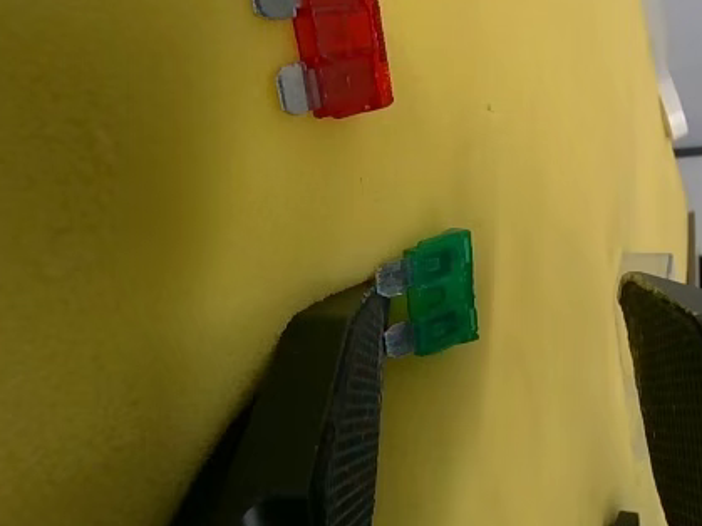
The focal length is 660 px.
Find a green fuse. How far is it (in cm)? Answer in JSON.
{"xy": [436, 292], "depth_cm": 10.1}
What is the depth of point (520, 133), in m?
0.162
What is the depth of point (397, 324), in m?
0.101
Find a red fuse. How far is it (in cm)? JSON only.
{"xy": [334, 30], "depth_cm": 8.3}
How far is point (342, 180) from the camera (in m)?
0.094
